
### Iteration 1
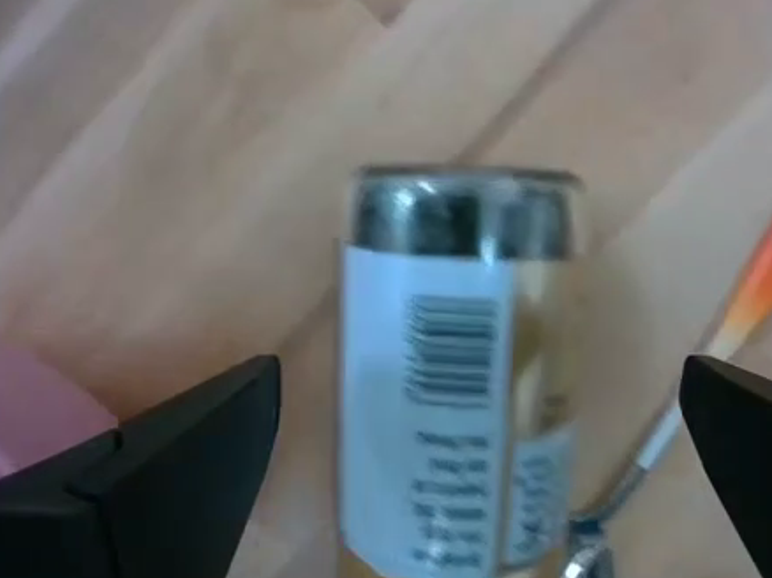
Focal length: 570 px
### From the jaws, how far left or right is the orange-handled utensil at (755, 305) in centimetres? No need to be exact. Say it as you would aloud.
Eight centimetres to the right.


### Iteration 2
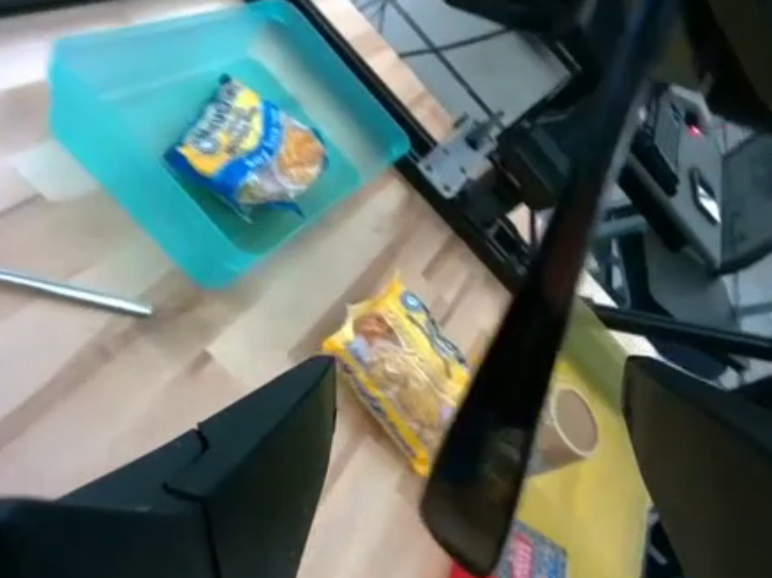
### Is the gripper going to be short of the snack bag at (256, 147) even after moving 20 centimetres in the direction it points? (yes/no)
Yes.


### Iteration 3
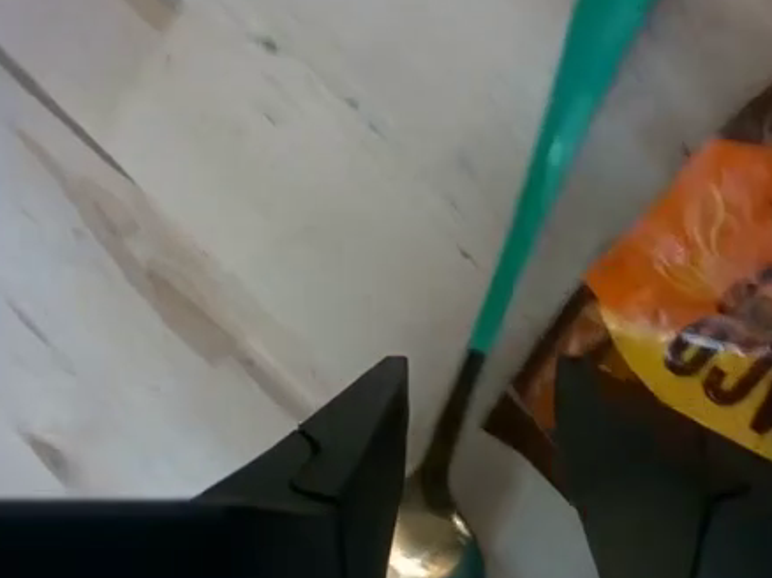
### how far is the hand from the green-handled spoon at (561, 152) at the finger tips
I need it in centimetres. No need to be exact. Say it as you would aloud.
Five centimetres.

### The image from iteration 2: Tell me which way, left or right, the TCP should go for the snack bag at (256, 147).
Left.

